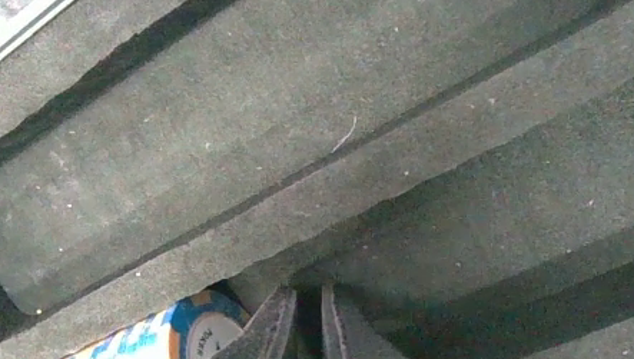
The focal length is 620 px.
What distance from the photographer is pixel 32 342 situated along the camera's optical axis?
169 mm

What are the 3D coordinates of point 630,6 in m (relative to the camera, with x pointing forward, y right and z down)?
(0.120, 0.060, -0.033)

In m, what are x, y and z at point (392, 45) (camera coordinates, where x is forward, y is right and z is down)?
(0.141, 0.017, -0.030)

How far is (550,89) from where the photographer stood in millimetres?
128

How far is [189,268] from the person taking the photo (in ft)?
0.506

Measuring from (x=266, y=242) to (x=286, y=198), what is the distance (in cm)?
1.4

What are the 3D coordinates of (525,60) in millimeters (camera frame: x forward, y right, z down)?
(127, 42, -24)

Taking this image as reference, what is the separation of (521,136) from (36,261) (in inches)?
5.96

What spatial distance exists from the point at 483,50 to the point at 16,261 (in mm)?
156

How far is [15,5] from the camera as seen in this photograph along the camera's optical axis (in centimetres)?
18.3

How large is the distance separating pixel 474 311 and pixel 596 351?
0.031 meters

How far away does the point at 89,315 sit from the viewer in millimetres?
162

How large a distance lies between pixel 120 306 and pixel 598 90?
0.124 m

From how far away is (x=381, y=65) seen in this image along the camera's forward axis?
0.141m

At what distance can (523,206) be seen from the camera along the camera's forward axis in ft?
0.453

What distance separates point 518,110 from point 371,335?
0.185ft

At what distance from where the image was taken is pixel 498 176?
0.137 meters

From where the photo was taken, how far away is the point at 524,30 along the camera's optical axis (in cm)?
13.7
